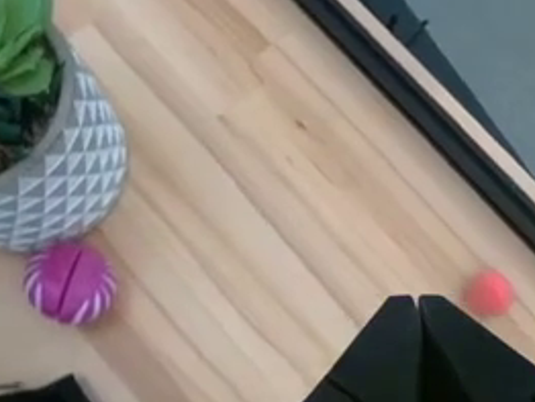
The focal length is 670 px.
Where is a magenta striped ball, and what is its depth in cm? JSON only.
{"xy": [68, 272], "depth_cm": 41.2}
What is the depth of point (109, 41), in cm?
50.5
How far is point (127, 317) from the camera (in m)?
0.446
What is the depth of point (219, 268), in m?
0.462
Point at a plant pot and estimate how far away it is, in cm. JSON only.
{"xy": [50, 196], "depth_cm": 38.2}
